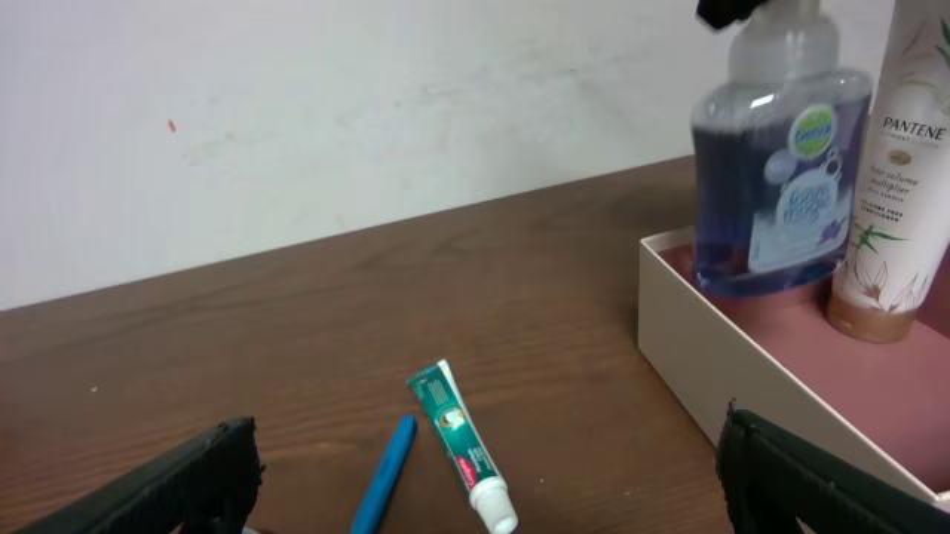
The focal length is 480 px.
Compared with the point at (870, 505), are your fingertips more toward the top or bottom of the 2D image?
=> The fingertips are closer to the top edge than the point at (870, 505).
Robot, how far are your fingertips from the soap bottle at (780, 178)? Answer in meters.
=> From the end effector fingertips to the soap bottle at (780, 178) it is 0.204 metres.
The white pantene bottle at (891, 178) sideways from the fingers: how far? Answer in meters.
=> For the fingers to line up with the white pantene bottle at (891, 178), the hand should shift 0.237 metres to the right.
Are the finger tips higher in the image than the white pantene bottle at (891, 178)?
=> No.
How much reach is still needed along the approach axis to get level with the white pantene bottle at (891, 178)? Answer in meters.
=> In the pointing direction, the distance still to close between the jaws and the white pantene bottle at (891, 178) is 0.198 metres.
